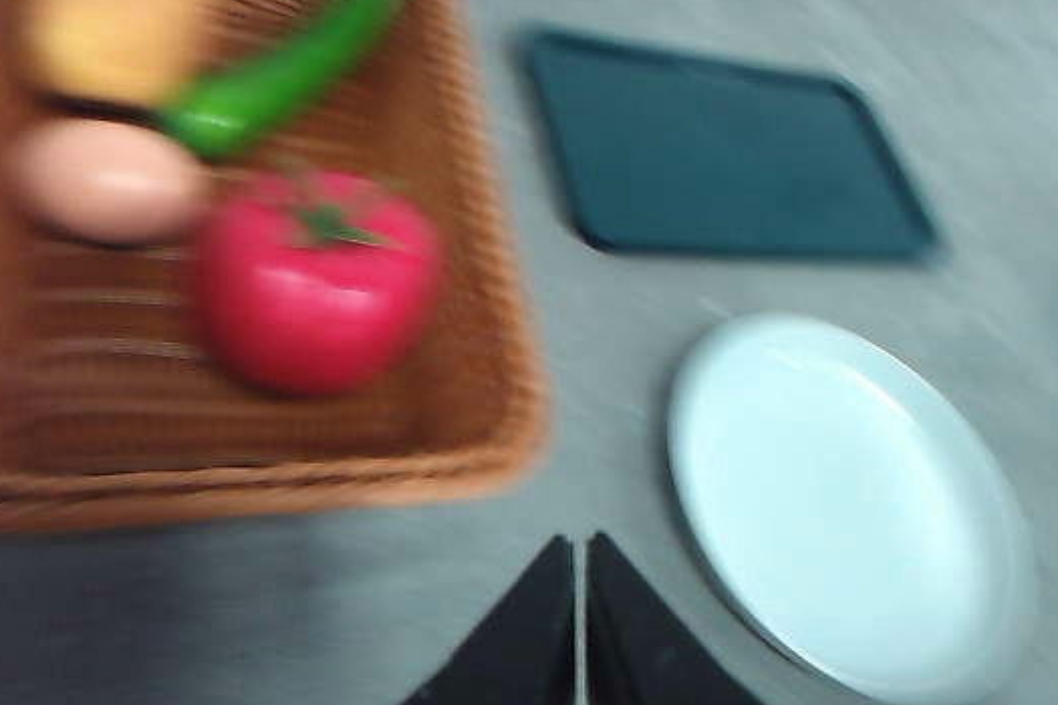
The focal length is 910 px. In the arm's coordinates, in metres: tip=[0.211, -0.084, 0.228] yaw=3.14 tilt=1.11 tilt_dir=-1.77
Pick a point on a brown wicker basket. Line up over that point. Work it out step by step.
Brown wicker basket: at (79, 411)
Where the gripper would land: below the picture
Gap right in the picture ~ -0.109 m
Gap up in the picture ~ 0.126 m
Picture right, in the arm's axes = (cos(yaw), sin(yaw)) = (cos(3.14), sin(3.14)) = (-1.000, 0.002)
Picture up, in the arm's axes = (-sin(yaw), cos(yaw)) = (-0.002, -1.000)
Move = gap right * picture right + gap up * picture up = -0.109 * (-1.000, 0.002) + 0.126 * (-0.002, -1.000) = (0.109, -0.126) m
Goal = tip + move = (0.211, -0.084) + (0.109, -0.126) = (0.320, -0.210) m
Distance to move = sqrt(0.109**2 + (-0.126)**2) = 0.167 m
Already lined up (within 0.02 m)? 0.167 >= 0.02, so no
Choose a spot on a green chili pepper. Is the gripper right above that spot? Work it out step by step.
Green chili pepper: at (246, 99)
Where the gripper would land: below the picture
Gap right in the picture ~ -0.088 m
Gap up in the picture ~ 0.257 m
Picture right, in the arm's axes = (cos(yaw), sin(yaw)) = (cos(3.14), sin(3.14)) = (-1.000, 0.002)
Picture up, in the arm's axes = (-sin(yaw), cos(yaw)) = (-0.002, -1.000)
Move = gap right * picture right + gap up * picture up = -0.088 * (-1.000, 0.002) + 0.257 * (-0.002, -1.000) = (0.087, -0.257) m
Goal = tip + move = (0.211, -0.084) + (0.087, -0.257) = (0.298, -0.341) m
Distance to move = sqrt(0.087**2 + (-0.257)**2) = 0.271 m
Lined up (within 0.02 m)? 0.271 >= 0.02, so no
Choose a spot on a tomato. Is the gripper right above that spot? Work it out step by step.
Tomato: at (317, 270)
Where the gripper would land: below the picture
Gap right in the picture ~ -0.046 m
Gap up in the picture ~ 0.150 m
Picture right, in the arm's axes = (cos(yaw), sin(yaw)) = (cos(3.14), sin(3.14)) = (-1.000, 0.002)
Picture up, in the arm's axes = (-sin(yaw), cos(yaw)) = (-0.002, -1.000)
Move = gap right * picture right + gap up * picture up = -0.046 * (-1.000, 0.002) + 0.150 * (-0.002, -1.000) = (0.046, -0.150) m
Goal = tip + move = (0.211, -0.084) + (0.046, -0.150) = (0.257, -0.234) m
Distance to move = sqrt(0.046**2 + (-0.150)**2) = 0.157 m
Lined up (within 0.02 m)? 0.157 >= 0.02, so no
